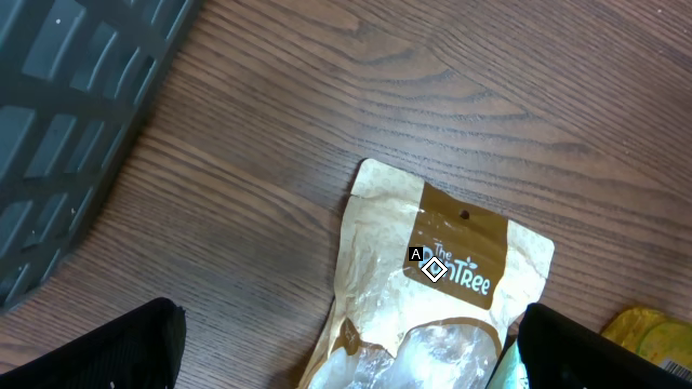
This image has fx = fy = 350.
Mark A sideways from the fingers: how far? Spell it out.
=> right five centimetres
